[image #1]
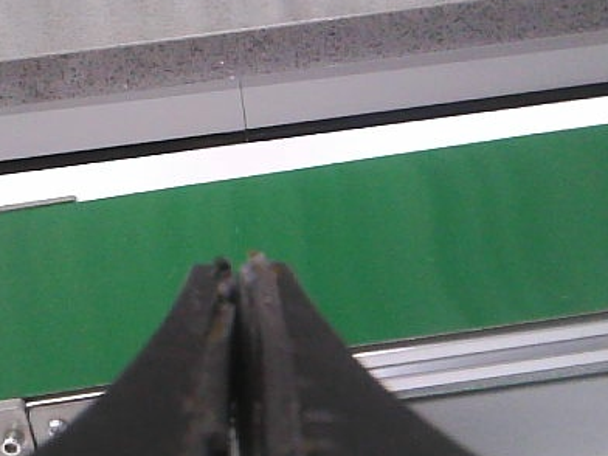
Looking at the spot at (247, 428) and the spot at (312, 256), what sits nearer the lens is the spot at (247, 428).
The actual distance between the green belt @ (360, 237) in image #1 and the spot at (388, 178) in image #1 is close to 5.9 centimetres.
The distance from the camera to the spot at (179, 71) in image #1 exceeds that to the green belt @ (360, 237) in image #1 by 22.0 centimetres.
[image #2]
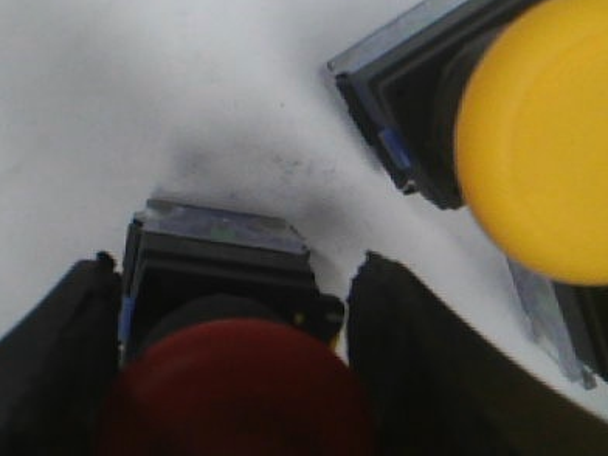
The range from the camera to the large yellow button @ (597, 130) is 9.7 centimetres.
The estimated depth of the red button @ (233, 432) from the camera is 10.2 centimetres.
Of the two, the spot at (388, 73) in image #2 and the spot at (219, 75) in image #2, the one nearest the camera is the spot at (388, 73) in image #2.
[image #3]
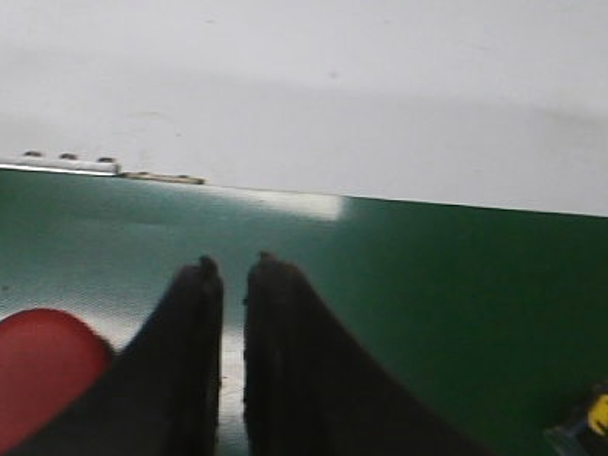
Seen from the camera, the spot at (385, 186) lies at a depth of 37.4 centimetres.
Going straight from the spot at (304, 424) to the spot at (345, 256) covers 21.4 centimetres.
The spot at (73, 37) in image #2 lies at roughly 15.4 centimetres from the camera.
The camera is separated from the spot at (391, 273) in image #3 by 29.8 centimetres.
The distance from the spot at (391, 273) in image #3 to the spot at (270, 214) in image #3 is 5.1 centimetres.
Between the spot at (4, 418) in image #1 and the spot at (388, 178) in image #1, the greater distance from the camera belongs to the spot at (388, 178) in image #1.
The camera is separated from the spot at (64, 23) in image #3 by 35.8 centimetres.
